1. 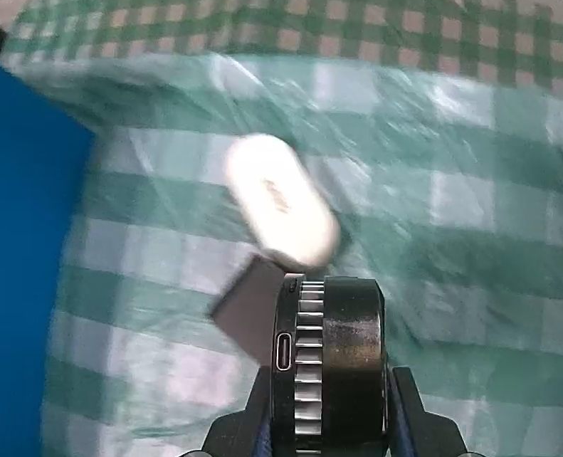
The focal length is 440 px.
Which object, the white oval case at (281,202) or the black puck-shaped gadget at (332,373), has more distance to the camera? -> The white oval case.
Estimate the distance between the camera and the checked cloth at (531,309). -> About 0.203 m.
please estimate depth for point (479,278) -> About 0.212 m.
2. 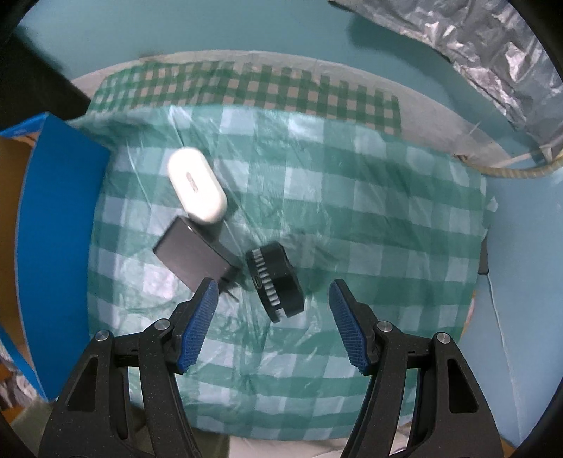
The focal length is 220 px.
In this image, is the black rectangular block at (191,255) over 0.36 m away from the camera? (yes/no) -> No.
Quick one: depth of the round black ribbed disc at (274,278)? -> About 0.136 m.
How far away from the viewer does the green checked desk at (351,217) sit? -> About 0.196 m.
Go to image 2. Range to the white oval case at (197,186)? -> About 0.170 m.
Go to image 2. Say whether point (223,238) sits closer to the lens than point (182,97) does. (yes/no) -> Yes.
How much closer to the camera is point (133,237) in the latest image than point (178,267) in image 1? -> 0.049 m.
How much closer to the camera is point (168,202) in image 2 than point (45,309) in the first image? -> 0.049 m.
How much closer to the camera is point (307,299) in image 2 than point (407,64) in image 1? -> 0.415 m.
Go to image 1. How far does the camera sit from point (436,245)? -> About 0.220 m.
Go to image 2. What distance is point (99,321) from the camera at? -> About 0.185 m.
